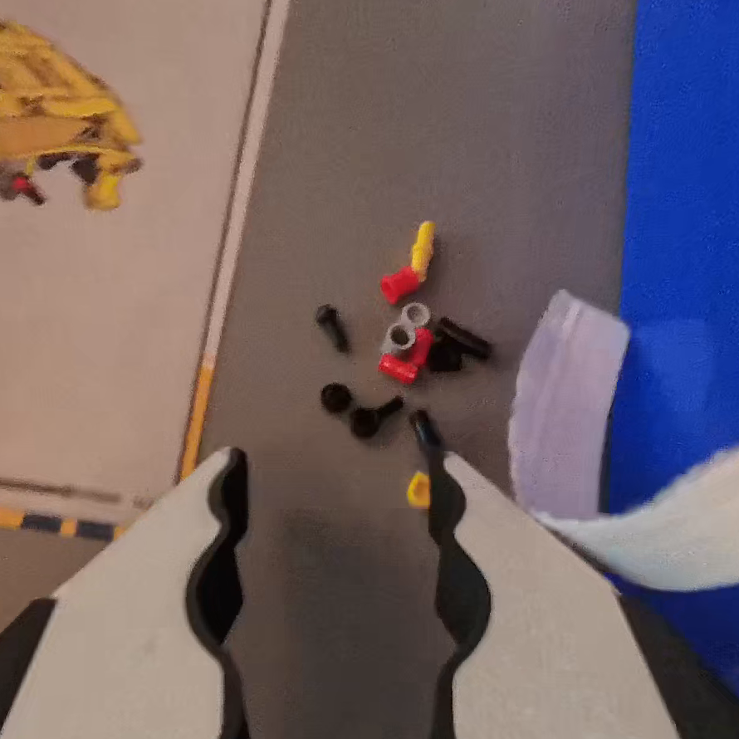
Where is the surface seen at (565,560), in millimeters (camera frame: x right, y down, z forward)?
(29, 29, 97)

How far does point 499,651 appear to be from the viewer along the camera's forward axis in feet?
0.258

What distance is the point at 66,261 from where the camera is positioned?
183mm

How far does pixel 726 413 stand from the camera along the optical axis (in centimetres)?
12.0

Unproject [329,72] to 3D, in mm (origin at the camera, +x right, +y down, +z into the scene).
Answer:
(-13, -81, 221)

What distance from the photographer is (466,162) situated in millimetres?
215

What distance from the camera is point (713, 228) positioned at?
0.476 ft

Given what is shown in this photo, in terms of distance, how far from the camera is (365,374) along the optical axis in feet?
0.595

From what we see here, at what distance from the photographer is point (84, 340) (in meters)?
0.174

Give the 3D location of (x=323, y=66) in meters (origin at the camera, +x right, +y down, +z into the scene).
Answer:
(-0.014, -0.083, 0.222)

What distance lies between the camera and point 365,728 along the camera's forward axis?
141mm

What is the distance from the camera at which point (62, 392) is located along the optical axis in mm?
167
